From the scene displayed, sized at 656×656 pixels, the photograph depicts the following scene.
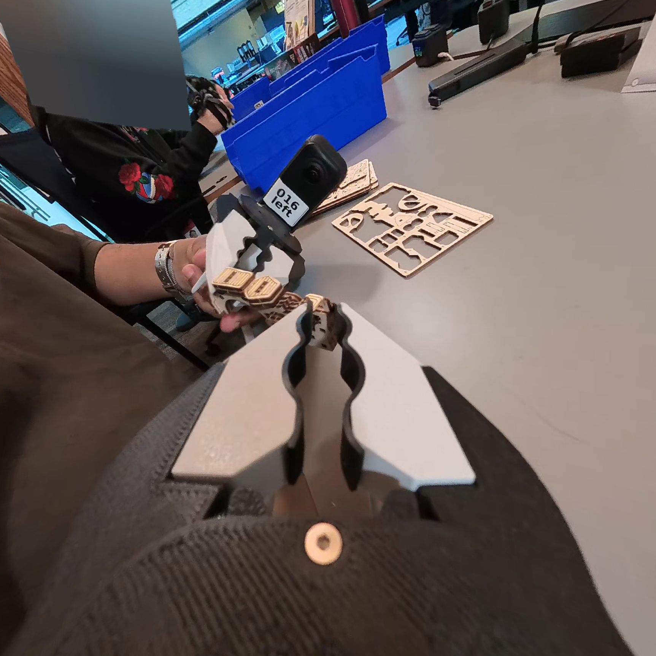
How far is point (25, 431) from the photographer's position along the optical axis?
213 mm

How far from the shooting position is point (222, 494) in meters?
0.061

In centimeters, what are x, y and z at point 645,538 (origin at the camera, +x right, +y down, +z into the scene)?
(11.5, 7.6, 11.1)

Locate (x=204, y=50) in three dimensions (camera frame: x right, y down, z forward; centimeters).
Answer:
(-195.2, -438.2, 487.6)

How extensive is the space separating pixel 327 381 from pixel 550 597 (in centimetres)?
17.9

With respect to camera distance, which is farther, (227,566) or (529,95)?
(529,95)

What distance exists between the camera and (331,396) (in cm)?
21.3

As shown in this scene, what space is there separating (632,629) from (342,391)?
15.4 cm

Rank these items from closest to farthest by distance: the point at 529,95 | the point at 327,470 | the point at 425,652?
the point at 425,652 < the point at 327,470 < the point at 529,95

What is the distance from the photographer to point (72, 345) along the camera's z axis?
0.278 metres

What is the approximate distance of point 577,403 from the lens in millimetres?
148

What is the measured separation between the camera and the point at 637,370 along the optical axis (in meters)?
0.146

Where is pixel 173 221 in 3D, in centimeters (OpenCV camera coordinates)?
(-52.7, -36.0, 104.3)

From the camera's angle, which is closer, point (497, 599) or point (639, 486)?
point (497, 599)

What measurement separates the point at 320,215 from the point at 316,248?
84 millimetres

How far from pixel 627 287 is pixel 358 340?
173 millimetres

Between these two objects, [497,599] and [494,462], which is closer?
[497,599]

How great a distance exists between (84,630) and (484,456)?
74 millimetres

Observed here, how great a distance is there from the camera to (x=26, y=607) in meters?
0.167

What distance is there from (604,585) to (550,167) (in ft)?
0.981

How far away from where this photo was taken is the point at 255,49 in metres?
5.015

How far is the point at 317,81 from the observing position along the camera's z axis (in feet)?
2.181

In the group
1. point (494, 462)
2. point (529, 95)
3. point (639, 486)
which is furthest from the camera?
point (529, 95)
